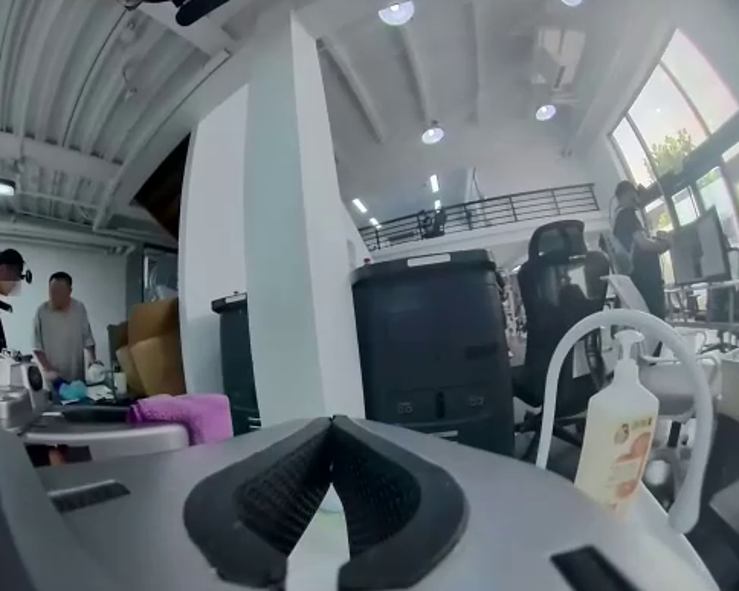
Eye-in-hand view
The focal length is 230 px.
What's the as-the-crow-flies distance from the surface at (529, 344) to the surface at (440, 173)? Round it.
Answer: 19 feet
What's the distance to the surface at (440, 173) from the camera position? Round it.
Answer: 18 feet
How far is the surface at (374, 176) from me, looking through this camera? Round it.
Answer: 19 feet
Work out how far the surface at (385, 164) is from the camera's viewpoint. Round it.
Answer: 18 feet
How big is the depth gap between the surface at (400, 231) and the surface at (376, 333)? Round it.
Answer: 17 feet
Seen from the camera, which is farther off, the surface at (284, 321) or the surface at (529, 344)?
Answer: the surface at (529, 344)
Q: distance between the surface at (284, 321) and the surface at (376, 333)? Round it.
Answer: 1 foot
